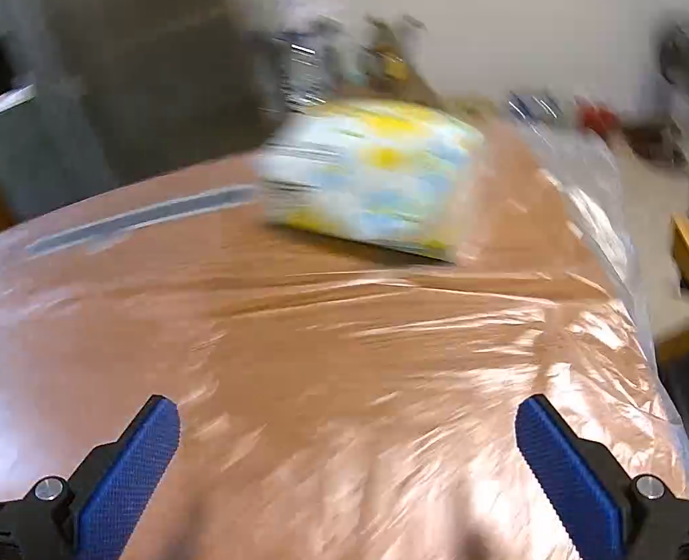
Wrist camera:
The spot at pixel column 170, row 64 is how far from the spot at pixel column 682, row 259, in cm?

106.9 centimeters

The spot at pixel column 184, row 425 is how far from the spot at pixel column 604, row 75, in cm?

207.5 centimeters

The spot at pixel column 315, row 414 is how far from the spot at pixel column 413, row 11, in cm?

156.0 centimeters

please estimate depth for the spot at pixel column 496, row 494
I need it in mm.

146 millimeters

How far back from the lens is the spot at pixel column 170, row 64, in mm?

776 millimeters

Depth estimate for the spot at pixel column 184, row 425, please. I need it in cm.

19.3 centimeters

